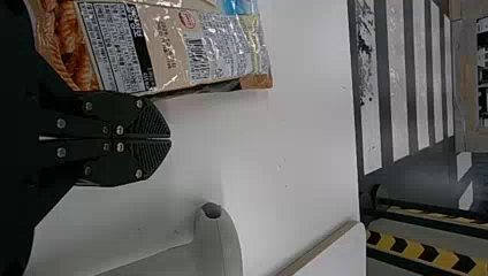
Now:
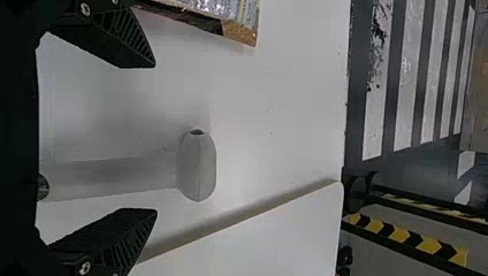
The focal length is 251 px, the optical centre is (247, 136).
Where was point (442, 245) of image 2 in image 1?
[459, 257]
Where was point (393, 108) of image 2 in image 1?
[387, 119]
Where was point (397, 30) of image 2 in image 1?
[381, 44]
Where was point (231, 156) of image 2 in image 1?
[248, 221]
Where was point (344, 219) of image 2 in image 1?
hidden
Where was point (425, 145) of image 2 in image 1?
[423, 151]
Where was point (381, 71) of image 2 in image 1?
[372, 85]
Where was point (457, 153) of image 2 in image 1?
[454, 155]
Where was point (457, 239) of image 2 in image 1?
[471, 249]
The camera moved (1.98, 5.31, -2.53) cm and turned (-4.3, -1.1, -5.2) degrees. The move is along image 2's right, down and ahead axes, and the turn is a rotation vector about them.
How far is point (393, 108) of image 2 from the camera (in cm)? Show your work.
Same point in image 1: (387, 119)
Lens distortion: small
Without the rotation = (387, 119) rotated by (4.3, 1.1, 5.2) degrees = (396, 113)
Parallax in y = 113 - 108 = 5 px, too small to triangulate
Estimated depth ≈ 259.0 cm
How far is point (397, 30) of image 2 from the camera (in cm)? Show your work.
Same point in image 1: (381, 44)
Lens distortion: small
Without the rotation = (381, 44) rotated by (4.3, 1.1, 5.2) degrees = (400, 34)
Parallax in y = 34 - 30 = 4 px, too small to triangulate
Estimated depth ≈ 244.9 cm
